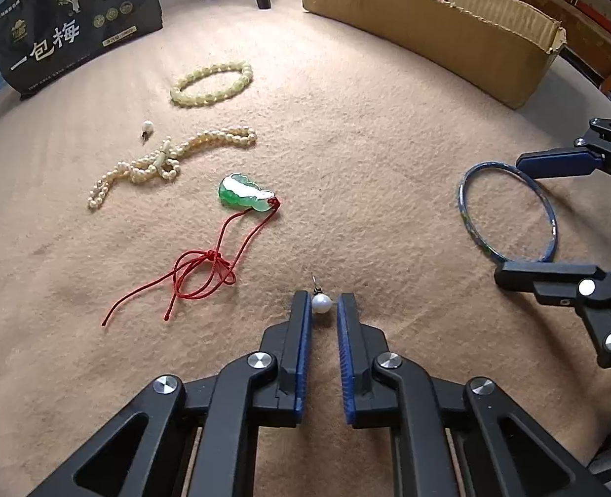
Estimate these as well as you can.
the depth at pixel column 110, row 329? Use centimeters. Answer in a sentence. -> Pixel column 110, row 329 sits 11.9 cm from the camera.
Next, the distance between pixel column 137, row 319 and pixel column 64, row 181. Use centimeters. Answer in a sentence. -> The distance of pixel column 137, row 319 from pixel column 64, row 181 is about 12.6 cm.
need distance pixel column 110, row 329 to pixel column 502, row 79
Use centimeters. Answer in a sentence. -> As the crow flies, pixel column 110, row 329 to pixel column 502, row 79 is 30.1 cm.
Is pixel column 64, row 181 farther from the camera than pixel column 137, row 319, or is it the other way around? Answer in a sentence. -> Ranking pixel column 64, row 181 and pixel column 137, row 319 by depth, the farther comes out as pixel column 64, row 181.
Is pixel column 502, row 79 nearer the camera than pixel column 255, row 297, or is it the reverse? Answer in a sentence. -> Looking at pixel column 502, row 79 and pixel column 255, row 297, the camera sits closer to pixel column 255, row 297.
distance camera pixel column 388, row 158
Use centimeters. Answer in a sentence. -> Pixel column 388, row 158 is at a depth of 15.9 cm.
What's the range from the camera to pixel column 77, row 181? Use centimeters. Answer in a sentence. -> The z-distance from the camera to pixel column 77, row 181 is 15.9 cm.
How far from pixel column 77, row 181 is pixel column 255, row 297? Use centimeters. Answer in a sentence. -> distance from pixel column 255, row 297 to pixel column 77, row 181 is roughly 15.0 cm
